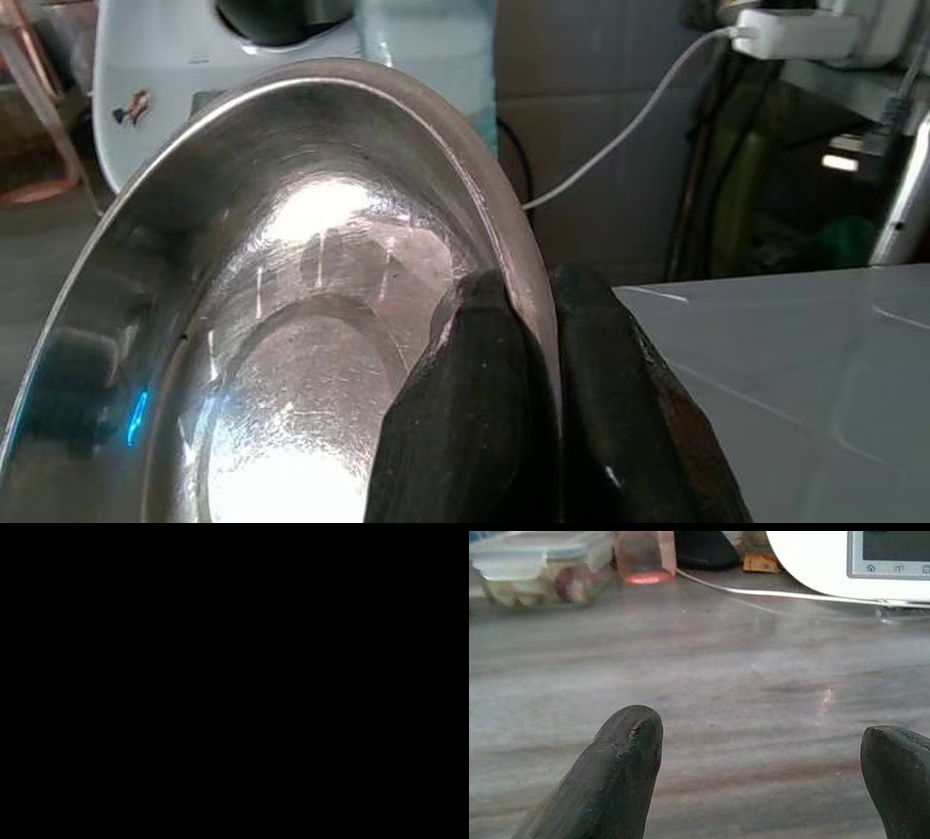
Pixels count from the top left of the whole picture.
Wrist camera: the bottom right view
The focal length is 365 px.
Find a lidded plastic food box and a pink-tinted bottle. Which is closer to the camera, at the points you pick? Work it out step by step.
Lidded plastic food box: at (536, 563), depth: about 32.8 cm
Pink-tinted bottle: at (640, 538), depth: about 44.0 cm
Compare the depths: 32.8 < 44.0
Answer: lidded plastic food box
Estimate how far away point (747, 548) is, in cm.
50.5
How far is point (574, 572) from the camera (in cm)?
35.4
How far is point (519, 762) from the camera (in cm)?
16.8
